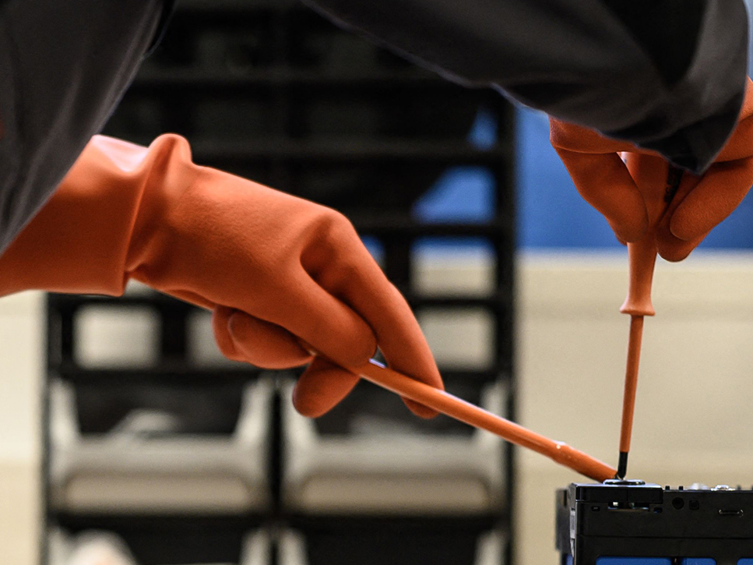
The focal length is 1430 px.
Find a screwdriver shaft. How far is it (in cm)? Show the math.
Location: (483, 418)
Opposite edges: (355, 369), (610, 474)
Size in the image = √((610 - 355)² + (474 - 369)²) = 276 px
Physical size ≈ 14.0 cm
Distance from the camera = focal length · physical size / size in the image = 1430 · 14.0 / 276 = 72.5 cm
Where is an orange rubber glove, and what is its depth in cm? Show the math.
Location: (221, 266)
Opposite edges: (50, 197), (436, 365)
Size in the image = √((436 - 50)² + (365 - 197)²) = 421 px
Physical size ≈ 19.8 cm
Distance from the camera = focal length · physical size / size in the image = 1430 · 19.8 / 421 = 67.3 cm
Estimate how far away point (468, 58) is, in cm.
51.6
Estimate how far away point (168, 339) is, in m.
1.186
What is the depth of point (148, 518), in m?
1.117
